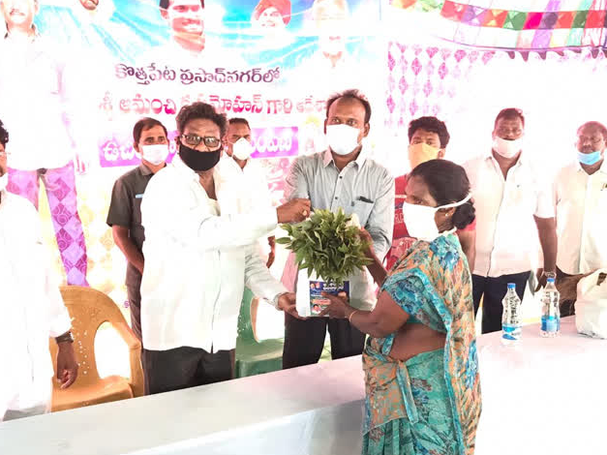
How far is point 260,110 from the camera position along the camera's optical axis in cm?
311

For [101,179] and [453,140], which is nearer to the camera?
[101,179]

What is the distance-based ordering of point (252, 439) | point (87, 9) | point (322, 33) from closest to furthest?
point (252, 439) → point (87, 9) → point (322, 33)

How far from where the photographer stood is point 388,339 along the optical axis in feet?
7.02

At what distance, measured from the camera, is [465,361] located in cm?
202

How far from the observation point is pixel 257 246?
3.16 metres

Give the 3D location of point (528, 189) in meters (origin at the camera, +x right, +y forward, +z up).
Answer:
(1.42, 3.85, 0.24)

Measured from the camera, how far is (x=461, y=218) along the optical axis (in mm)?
2134

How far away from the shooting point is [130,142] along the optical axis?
2853 millimetres

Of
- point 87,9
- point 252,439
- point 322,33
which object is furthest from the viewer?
point 322,33

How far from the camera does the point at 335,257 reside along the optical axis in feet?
8.18

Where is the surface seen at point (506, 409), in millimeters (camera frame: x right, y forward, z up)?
(854, 2562, -766)

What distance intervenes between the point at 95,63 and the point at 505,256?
2.61 m

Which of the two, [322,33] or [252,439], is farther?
[322,33]

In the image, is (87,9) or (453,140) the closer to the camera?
(87,9)

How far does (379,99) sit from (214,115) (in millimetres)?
1086

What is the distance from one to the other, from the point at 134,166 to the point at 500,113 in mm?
2304

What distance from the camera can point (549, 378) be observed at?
2.67 meters

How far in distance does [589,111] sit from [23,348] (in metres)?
3.72

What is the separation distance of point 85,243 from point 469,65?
247 cm

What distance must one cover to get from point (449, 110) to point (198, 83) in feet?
5.22

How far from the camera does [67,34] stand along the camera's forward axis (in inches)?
104

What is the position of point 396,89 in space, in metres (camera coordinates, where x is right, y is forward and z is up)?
(0.53, 3.51, 0.79)
